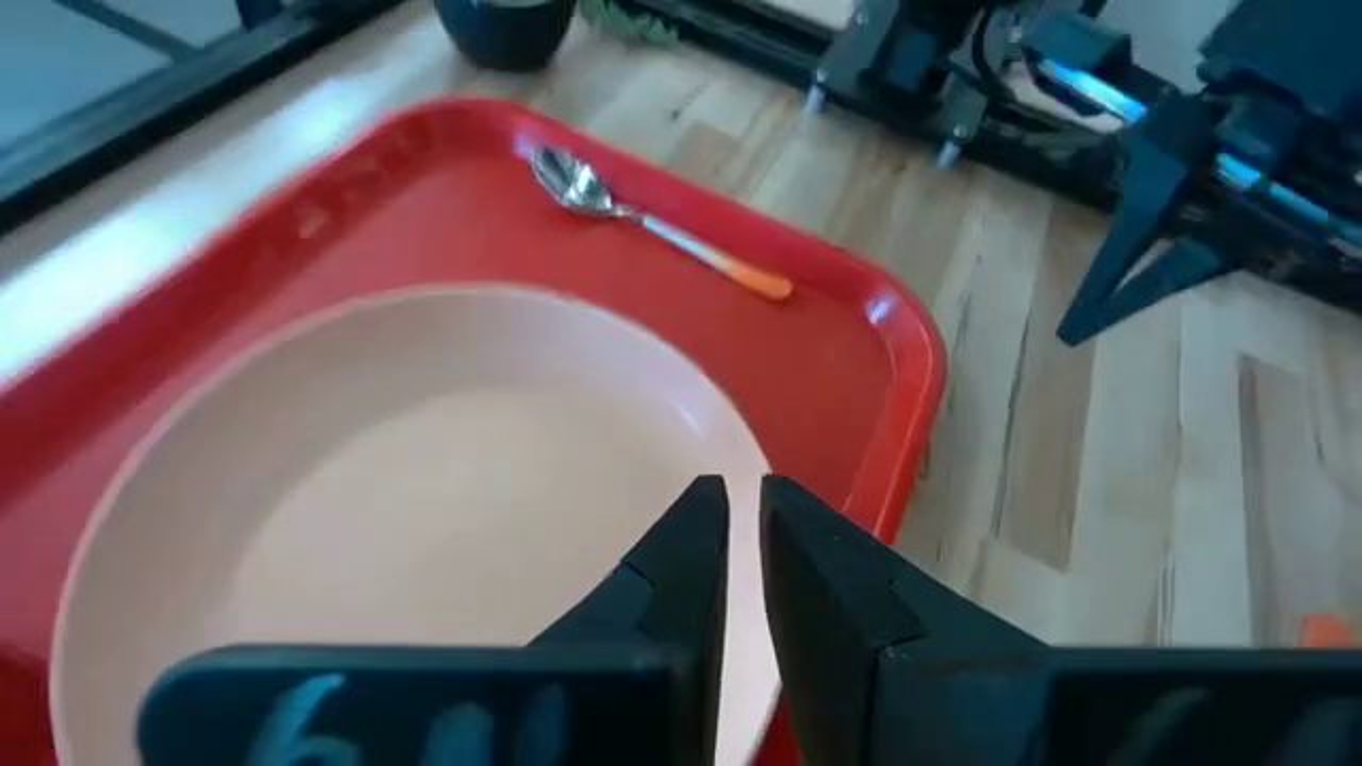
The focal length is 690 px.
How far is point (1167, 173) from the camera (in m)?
0.248
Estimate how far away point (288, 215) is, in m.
0.363
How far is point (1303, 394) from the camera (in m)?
0.424
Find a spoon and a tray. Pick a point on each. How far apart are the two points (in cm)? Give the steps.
Spoon: pixel (565, 173), depth ≈ 41.7 cm
Tray: pixel (418, 211), depth ≈ 39.9 cm
Offset in the image plane ≈ 8.7 cm
Depth offset = 41.7 − 39.9 = 1.8 cm
Distance = √(offset in the image plane² + depth offset²) = √(8.7² + 1.8²) = 8.9 cm
